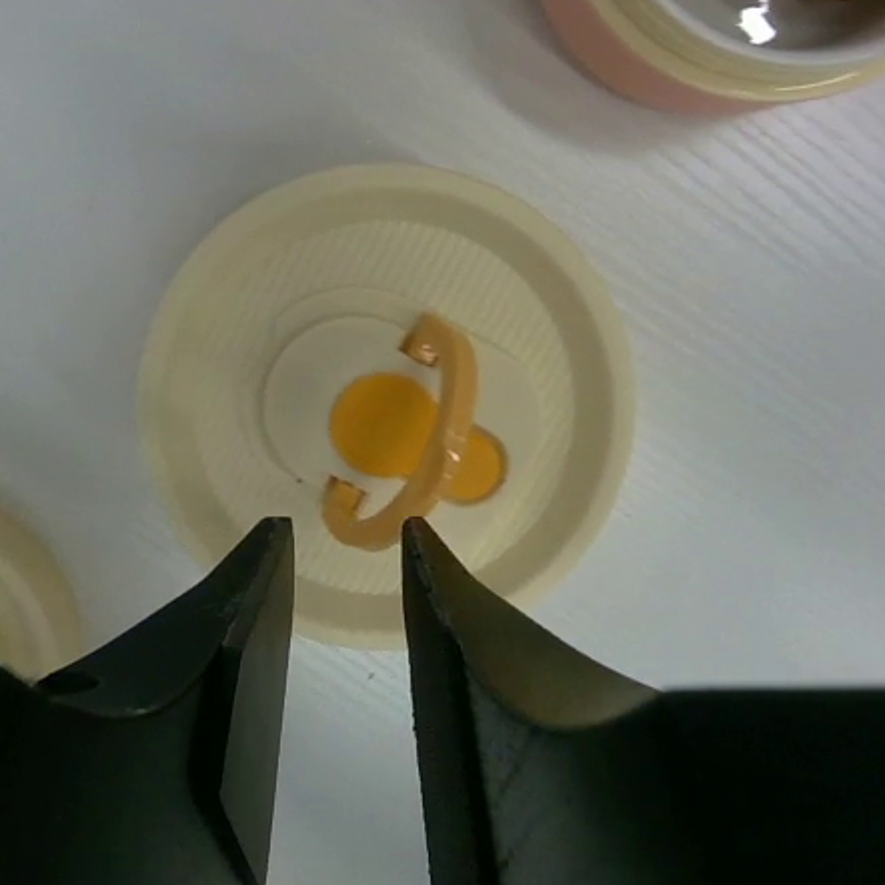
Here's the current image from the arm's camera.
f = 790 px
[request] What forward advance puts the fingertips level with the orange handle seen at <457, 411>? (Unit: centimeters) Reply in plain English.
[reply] Along the tool axis, the orange handle seen at <457, 411> sits beyond the tool tip by 3.6 cm.
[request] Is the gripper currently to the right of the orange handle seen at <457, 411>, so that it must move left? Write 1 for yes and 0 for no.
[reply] 0
